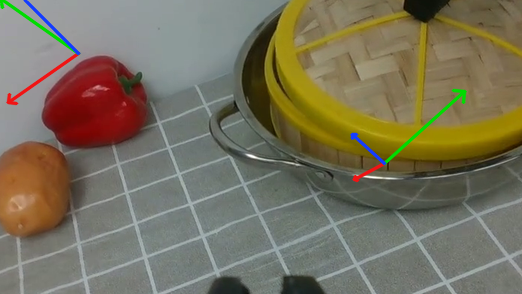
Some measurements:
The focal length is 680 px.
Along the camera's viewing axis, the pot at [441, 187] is 46.9 centimeters out.
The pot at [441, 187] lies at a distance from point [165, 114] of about 29.1 centimeters.
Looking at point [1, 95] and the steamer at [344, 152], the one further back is point [1, 95].
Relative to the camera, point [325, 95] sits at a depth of 48.7 centimeters.
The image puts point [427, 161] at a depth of 47.3 centimeters.
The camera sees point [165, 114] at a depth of 65.4 centimeters.
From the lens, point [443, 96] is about 47.7 centimeters away.
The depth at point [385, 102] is 47.9 centimeters.
